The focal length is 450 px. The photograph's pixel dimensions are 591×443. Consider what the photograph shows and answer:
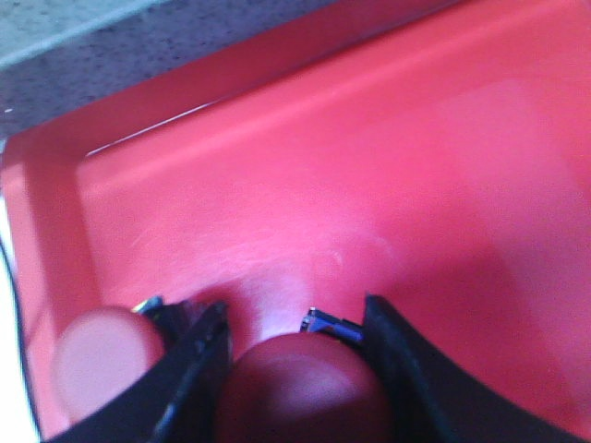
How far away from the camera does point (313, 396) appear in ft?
0.304

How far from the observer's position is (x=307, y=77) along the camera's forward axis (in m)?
0.246

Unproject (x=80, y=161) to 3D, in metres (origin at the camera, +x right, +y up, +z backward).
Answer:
(-0.117, 0.028, -0.253)

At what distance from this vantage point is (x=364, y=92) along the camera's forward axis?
0.240m

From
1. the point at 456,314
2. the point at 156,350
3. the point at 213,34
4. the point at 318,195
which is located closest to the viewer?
the point at 156,350

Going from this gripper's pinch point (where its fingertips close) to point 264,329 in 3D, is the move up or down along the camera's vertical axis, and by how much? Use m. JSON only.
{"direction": "down", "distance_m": 0.025}

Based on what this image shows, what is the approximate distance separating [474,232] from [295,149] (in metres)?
0.097

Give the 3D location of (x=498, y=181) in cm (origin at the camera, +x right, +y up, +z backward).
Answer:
(9.8, 1.4, -21.9)

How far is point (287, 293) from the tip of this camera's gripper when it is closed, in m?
0.105

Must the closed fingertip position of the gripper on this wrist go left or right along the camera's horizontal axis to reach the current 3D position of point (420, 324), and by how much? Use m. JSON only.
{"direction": "right", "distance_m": 0.055}

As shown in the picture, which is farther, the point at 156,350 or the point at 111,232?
the point at 111,232

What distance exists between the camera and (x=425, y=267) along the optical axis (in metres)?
0.215

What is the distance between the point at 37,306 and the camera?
209 millimetres

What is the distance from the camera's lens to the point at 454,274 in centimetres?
21.2

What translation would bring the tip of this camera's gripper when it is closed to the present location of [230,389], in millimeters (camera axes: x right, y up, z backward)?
(-16, -5, 21)

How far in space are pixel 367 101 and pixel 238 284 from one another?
11.6cm

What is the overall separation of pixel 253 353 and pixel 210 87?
0.541ft

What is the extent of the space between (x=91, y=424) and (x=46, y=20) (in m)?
0.153

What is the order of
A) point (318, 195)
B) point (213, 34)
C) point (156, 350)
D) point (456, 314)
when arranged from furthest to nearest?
point (318, 195) > point (456, 314) > point (213, 34) > point (156, 350)

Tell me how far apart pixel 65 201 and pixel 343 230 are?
0.146 metres

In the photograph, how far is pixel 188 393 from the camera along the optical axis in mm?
77

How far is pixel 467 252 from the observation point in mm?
214

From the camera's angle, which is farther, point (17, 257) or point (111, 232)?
point (111, 232)

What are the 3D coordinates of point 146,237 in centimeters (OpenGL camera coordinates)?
(-7.7, -1.4, -24.0)

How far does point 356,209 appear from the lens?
0.226m

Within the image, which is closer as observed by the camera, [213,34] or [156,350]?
[156,350]

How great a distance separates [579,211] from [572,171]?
0.064 feet
